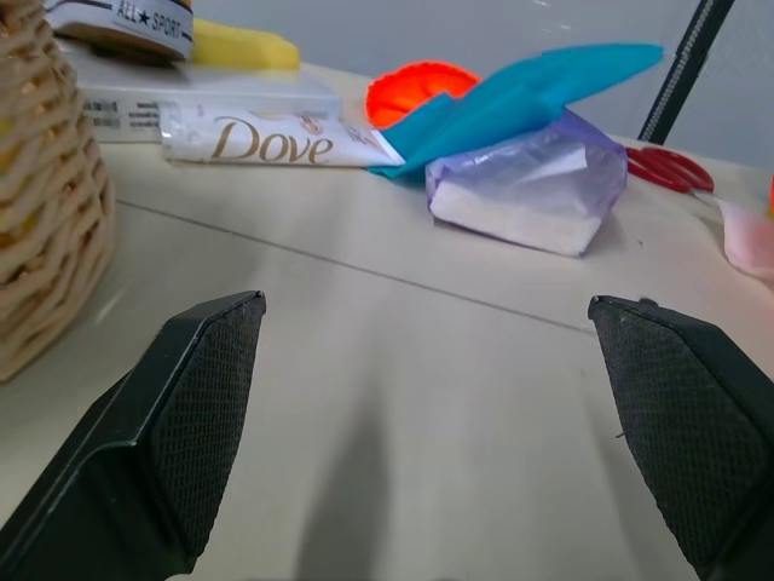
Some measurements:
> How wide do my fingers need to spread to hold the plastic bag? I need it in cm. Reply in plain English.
From the image, the width of the plastic bag is estimated at 6.3 centimeters.
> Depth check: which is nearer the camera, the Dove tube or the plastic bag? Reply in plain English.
In this photo, of the Dove tube and the plastic bag, the one closer to the camera is the plastic bag.
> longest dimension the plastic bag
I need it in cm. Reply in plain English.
The length of the plastic bag is about 8.9 centimeters.
